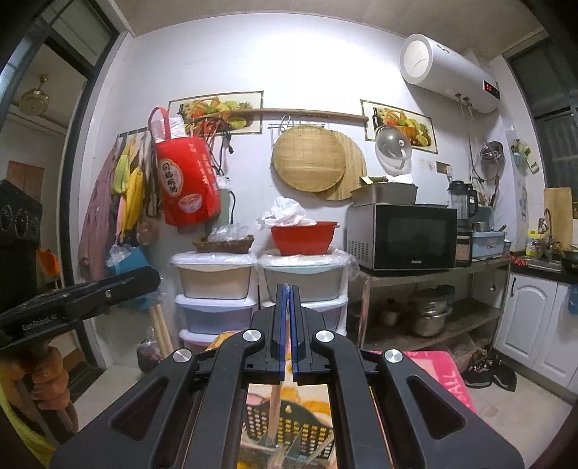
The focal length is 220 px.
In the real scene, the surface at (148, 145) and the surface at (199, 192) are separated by 57.2cm, point to point.
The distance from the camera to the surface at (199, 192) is 88.9cm.
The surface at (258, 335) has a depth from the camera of 7.8cm.
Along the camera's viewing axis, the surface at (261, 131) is 110.3cm out.
